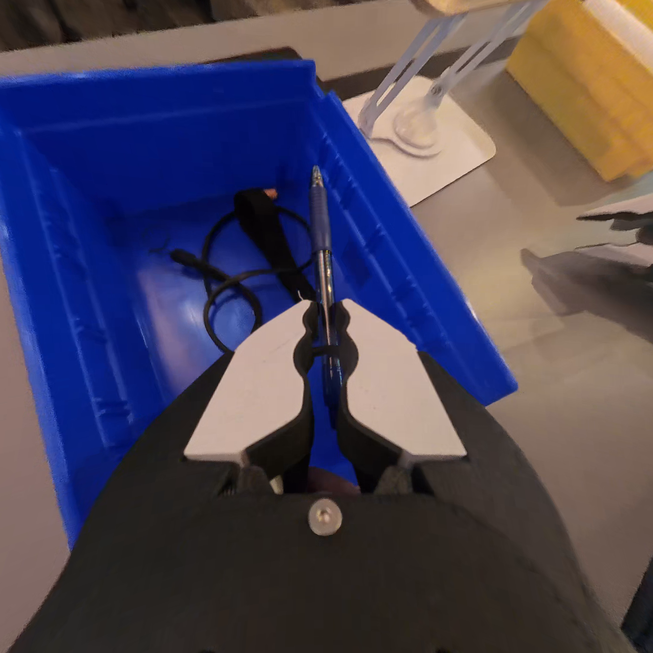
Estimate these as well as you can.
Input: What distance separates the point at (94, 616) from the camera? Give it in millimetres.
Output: 39 millimetres.
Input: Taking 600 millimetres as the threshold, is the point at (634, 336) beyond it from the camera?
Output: No.
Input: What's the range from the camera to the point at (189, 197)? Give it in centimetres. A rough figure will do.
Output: 26 centimetres.
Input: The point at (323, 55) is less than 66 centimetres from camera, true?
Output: Yes.
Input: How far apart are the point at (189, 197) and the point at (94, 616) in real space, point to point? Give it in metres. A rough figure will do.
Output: 0.30 metres.
